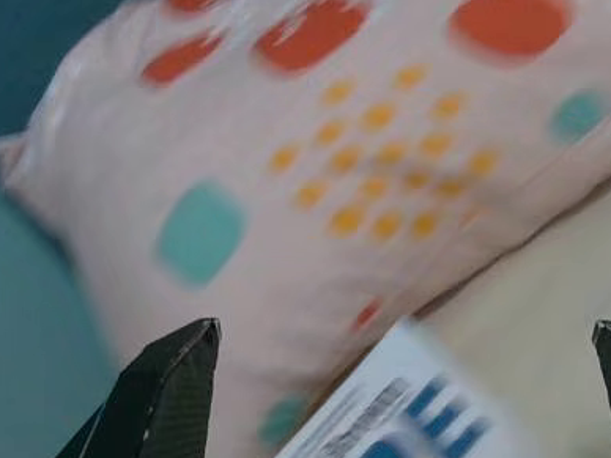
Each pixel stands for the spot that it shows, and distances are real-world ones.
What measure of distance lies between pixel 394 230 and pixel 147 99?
20.6 centimetres

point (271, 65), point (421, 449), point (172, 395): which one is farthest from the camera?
point (271, 65)

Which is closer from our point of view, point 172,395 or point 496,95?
point 172,395

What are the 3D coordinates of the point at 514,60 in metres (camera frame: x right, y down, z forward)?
(0.121, -0.098, 0.365)

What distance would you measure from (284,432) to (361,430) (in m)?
0.047

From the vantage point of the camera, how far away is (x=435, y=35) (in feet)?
1.258

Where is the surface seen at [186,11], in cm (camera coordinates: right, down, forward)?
(-9.0, -16.5, 50.2)

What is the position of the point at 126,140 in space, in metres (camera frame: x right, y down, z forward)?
(-0.115, -0.057, 0.427)

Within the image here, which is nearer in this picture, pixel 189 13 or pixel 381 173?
pixel 381 173

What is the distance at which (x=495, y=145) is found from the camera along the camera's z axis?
0.356 meters

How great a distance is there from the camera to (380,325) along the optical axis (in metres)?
0.362

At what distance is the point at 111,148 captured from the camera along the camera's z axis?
0.431m

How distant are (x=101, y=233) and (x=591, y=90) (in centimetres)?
30.3

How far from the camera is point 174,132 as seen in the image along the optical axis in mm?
404

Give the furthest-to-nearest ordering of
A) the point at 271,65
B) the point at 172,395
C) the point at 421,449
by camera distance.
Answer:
1. the point at 271,65
2. the point at 421,449
3. the point at 172,395

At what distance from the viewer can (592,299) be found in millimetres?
326

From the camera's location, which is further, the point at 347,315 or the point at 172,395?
the point at 347,315

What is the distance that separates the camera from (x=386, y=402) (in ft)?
1.081

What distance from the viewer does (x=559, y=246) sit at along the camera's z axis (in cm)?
37.5

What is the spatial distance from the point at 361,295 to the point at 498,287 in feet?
0.279

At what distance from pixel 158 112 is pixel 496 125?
0.710ft

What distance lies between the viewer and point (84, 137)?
1.518ft

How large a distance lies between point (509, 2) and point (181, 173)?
22.4cm
